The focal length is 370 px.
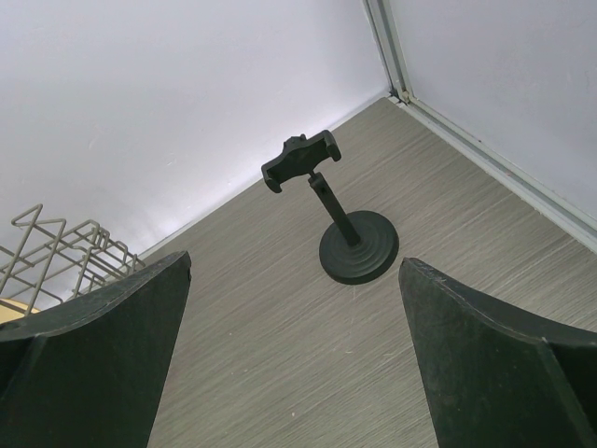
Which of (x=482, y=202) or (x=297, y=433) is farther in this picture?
(x=482, y=202)

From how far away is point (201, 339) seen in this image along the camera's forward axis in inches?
21.22

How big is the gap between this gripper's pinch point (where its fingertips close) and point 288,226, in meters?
0.44

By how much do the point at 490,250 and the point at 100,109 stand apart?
1.927 feet

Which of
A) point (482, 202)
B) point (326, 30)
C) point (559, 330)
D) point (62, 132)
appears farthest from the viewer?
point (326, 30)

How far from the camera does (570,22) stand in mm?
318

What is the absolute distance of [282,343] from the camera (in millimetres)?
477

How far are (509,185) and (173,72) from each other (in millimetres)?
510

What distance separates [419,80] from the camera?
63.9 cm

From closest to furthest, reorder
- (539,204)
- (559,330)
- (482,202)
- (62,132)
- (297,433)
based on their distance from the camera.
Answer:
(559,330) < (297,433) < (539,204) < (482,202) < (62,132)

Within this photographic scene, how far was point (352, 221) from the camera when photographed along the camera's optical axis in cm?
51.8

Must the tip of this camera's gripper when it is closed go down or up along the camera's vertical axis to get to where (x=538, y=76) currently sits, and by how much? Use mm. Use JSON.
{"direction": "up", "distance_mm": 175}

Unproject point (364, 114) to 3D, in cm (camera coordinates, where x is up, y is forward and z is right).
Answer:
(20.2, 67.3, 11.9)

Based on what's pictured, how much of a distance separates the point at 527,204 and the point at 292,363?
1.139ft

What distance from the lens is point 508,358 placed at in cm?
7.2

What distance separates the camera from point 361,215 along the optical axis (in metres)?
0.52

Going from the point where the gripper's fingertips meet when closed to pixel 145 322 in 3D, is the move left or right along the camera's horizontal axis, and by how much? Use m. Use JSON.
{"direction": "left", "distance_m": 0.043}

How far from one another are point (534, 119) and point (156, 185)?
597 millimetres

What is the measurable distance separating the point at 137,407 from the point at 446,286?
97 mm

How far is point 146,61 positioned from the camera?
1.780 feet

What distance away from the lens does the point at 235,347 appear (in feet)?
1.66

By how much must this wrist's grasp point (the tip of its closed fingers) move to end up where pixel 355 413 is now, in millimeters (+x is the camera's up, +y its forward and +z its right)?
(-186, 241, 63)

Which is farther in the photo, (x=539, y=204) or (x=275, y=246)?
(x=275, y=246)

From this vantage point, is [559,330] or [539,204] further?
[539,204]

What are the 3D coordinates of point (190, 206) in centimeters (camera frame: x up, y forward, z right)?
(3.4, 72.7, -21.7)

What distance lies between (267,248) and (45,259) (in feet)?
1.33

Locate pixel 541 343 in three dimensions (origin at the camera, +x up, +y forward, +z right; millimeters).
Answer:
(-21, 64, 43)
